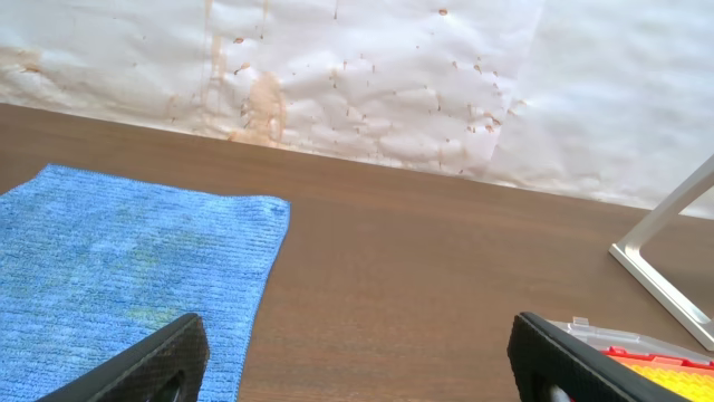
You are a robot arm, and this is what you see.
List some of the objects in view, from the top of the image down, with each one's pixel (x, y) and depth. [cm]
- white metal stand: [627, 250]; 48.0 cm
- blue cloth: [92, 264]; 31.6 cm
- clear plastic case: [599, 338]; 35.3 cm

